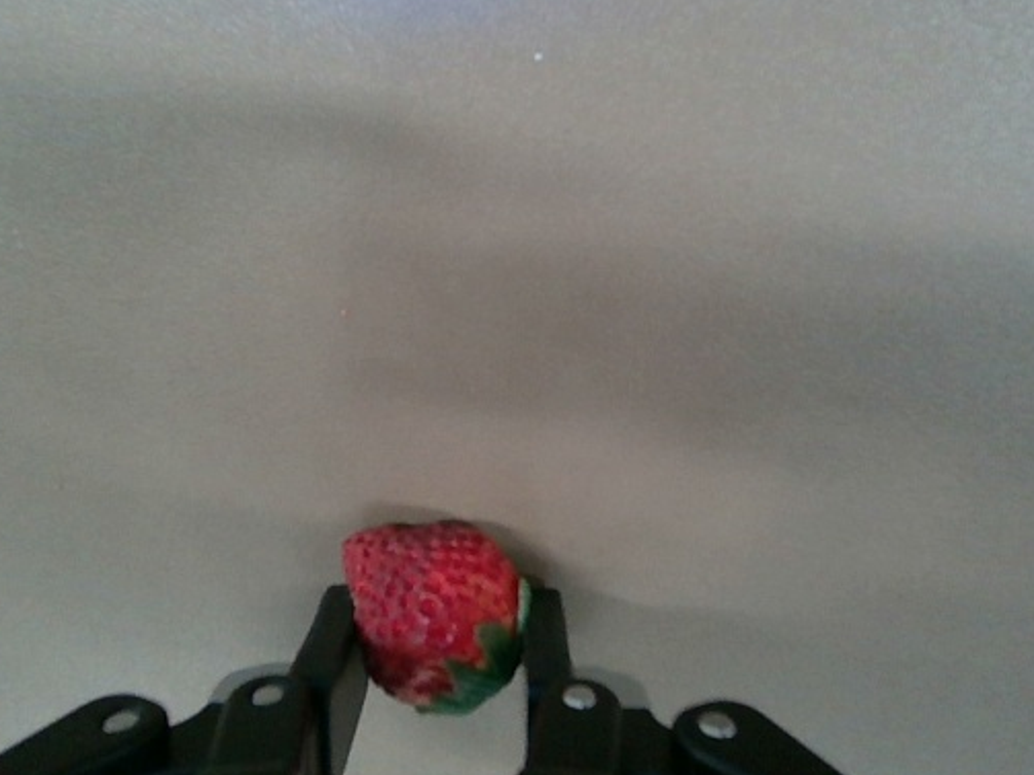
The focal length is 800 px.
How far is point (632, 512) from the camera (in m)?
0.151
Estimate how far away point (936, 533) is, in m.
0.146
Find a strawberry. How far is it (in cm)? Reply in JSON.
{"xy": [438, 591], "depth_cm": 13.4}
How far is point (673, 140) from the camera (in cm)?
13.0
